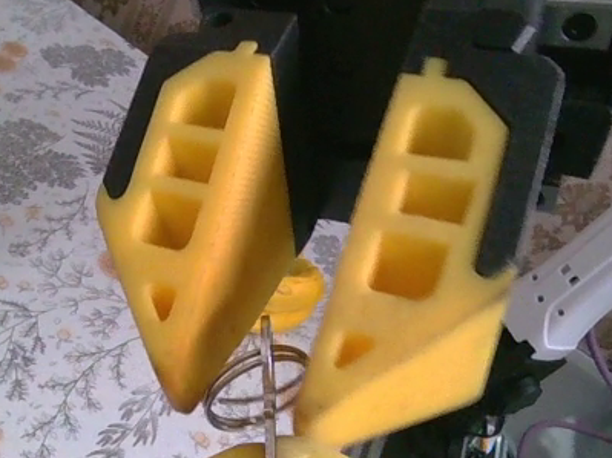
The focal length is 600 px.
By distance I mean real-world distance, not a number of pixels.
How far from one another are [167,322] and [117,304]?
0.432m

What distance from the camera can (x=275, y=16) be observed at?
0.410ft

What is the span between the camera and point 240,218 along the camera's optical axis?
4.27 inches

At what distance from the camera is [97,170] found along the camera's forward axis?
23.95 inches

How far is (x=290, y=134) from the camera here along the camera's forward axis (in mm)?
130

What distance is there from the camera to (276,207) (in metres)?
0.127

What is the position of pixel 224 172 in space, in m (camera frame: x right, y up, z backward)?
(-0.014, 0.010, -0.105)

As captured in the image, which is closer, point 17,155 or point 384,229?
point 384,229

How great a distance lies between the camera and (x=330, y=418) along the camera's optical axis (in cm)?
8.7

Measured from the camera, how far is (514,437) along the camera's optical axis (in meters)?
0.642

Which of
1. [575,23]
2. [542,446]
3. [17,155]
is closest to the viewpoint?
[575,23]

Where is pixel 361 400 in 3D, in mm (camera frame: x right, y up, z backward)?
(8, -25, -88)

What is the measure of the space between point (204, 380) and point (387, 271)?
36 millimetres

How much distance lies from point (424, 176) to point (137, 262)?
5.0cm

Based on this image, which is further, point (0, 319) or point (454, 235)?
point (0, 319)

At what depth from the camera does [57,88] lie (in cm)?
67.4

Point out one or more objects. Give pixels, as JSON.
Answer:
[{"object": "thin metal key", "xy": [267, 383]}]

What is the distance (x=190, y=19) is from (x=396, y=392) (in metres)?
0.839
